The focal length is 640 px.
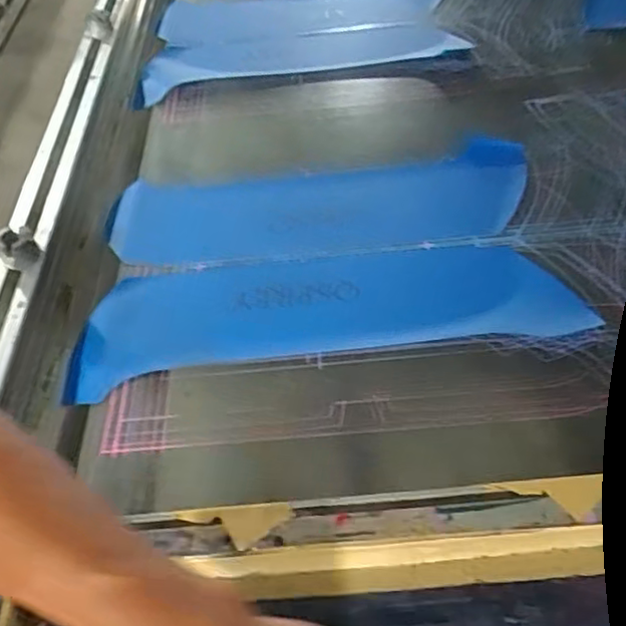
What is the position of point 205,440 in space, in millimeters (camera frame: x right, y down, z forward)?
(-92, 109, 550)

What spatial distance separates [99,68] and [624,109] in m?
0.719

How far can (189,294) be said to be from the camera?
0.664 m

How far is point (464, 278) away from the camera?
2.130 ft

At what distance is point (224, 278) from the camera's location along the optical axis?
671mm

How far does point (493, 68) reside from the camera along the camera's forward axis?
0.891m

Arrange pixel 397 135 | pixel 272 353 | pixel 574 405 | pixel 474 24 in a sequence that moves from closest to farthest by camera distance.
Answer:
pixel 574 405 < pixel 272 353 < pixel 397 135 < pixel 474 24

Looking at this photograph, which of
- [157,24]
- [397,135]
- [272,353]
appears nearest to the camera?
[272,353]

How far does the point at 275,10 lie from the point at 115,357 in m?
0.711

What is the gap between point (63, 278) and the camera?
671 mm

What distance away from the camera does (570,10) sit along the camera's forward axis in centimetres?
98.1

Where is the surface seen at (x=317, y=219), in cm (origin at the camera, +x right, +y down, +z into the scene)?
(0.5, -10.5, 72.2)

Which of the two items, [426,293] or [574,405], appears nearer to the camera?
[574,405]

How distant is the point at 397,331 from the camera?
23.97 inches

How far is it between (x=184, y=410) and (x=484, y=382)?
10.49 inches

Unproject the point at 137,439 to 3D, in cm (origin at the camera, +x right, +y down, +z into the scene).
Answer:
(-15.1, 10.9, 55.6)

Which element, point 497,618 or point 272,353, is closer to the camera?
point 497,618

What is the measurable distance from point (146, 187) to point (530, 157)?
0.456 m

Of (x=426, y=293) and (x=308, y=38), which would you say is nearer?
(x=426, y=293)

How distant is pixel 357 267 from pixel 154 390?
23.8 cm

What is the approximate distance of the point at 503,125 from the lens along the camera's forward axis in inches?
31.46

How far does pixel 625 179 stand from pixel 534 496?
42.5 centimetres

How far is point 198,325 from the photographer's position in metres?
0.641
